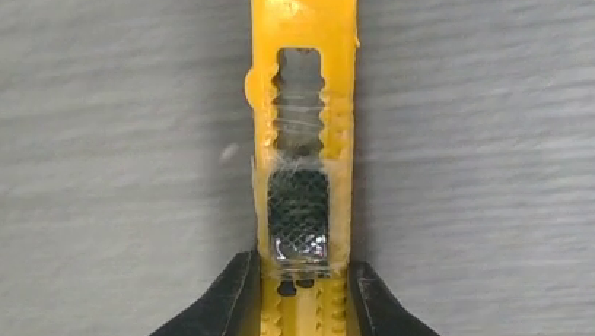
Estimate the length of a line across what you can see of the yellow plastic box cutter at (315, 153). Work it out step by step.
True size ≈ 2.2 cm
Edges: (255, 152), (351, 154)
Size in pixels = √((351 − 255)² + (154 − 152)²) = 96 px
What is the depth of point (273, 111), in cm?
12.4
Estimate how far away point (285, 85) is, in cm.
12.2
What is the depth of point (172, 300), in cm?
16.2
